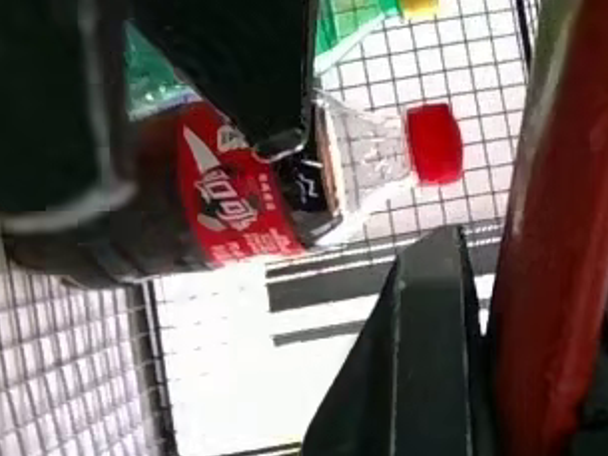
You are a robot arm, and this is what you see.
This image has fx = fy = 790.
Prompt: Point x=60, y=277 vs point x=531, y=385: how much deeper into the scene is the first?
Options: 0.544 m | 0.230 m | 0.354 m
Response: 0.230 m

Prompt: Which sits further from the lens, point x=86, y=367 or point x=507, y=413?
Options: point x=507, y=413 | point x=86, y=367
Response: point x=86, y=367

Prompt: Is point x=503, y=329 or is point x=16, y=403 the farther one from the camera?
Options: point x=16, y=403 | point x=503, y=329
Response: point x=16, y=403

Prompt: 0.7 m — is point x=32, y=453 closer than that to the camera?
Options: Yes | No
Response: Yes

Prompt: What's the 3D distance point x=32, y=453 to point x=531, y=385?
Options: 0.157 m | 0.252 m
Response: 0.252 m

